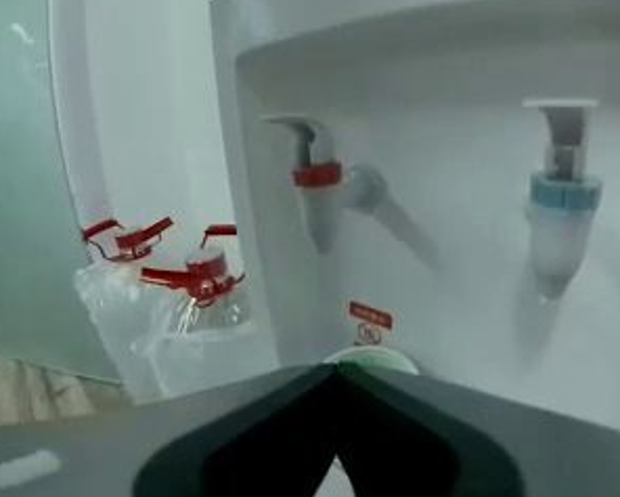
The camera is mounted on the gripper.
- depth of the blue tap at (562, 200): 8 centimeters.
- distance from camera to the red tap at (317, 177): 15 centimeters.
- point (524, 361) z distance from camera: 16 centimeters.
